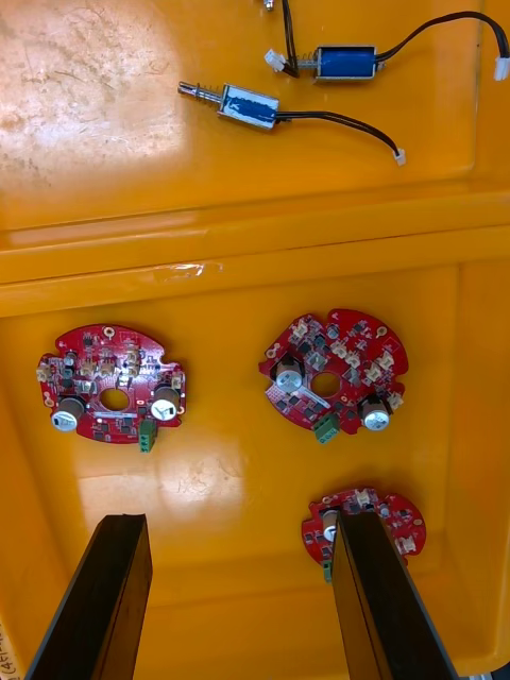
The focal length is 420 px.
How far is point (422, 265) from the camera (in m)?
0.191
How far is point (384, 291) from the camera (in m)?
0.260
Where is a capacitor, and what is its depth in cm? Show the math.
Pixel: (68, 414)
Endpoints: (59, 431), (75, 398)
Size in the image = √((75 − 59)² + (431 − 398)²) = 37 px
Physical size ≈ 2.2 cm
Distance = focal length × physical size ÷ size in the image = 420 × 2.2 ÷ 37 = 25.0 cm
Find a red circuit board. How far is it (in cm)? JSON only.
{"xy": [363, 355], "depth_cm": 26.1}
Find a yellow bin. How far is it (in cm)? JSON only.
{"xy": [103, 185], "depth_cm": 23.5}
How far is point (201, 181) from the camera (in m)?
0.237
